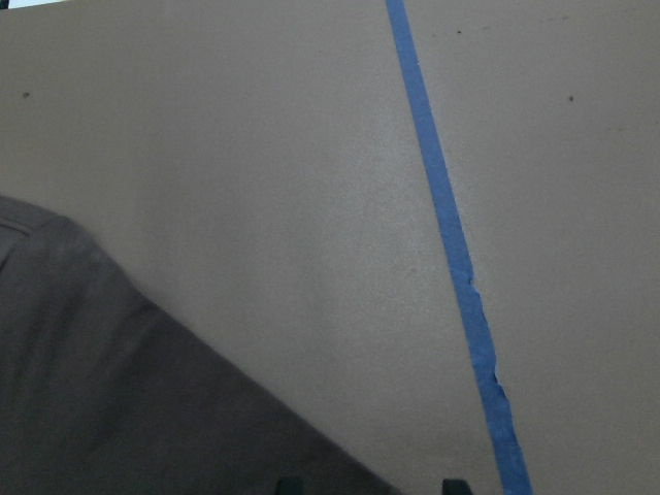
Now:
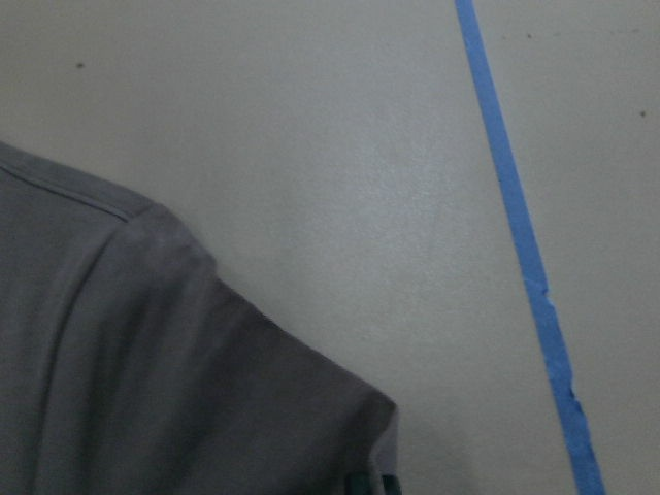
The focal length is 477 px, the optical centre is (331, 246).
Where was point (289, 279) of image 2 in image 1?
[222, 284]
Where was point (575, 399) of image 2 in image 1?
[499, 384]
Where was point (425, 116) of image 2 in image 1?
[356, 117]
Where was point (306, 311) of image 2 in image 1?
[238, 314]
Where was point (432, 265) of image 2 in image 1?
[360, 261]
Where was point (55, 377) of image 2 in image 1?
out of view
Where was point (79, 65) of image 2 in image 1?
[26, 94]
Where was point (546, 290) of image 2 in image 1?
[471, 278]
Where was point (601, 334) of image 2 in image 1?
[526, 318]
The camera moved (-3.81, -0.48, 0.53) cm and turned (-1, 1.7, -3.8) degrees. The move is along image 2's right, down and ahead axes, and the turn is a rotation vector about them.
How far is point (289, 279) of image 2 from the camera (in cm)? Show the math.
Same point in image 1: (222, 284)
Lens distortion: small
With the camera's turn undone = (222, 284) rotated by (1, -1.7, 3.8) degrees = (205, 268)
Shift in x = 205 - 289 = -84 px
Pixels from centre = 205 - 331 = -126 px
Depth = (focal length * move right - pixels from centre * move ahead) / shift = (477 * (-3.81) - (-126) * 0.53) / (-84) = (-1817.37 - (-66.78)) / (-84) = -1750.59 / (-84) = 20.8 cm
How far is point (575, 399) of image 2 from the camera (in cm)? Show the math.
Same point in image 1: (499, 384)
Lens distortion: small
With the camera's turn undone = (499, 384) rotated by (1, -1.7, 3.8) degrees = (473, 384)
Shift in x = 473 - 575 = -102 px
Pixels from centre = 473 - 331 = 142 px
Depth = (focal length * move right - pixels from centre * move ahead) / shift = (477 * (-3.81) - 142 * 0.53) / (-102) = (-1817.37 - 75.26) / (-102) = -1892.63 / (-102) = 18.6 cm
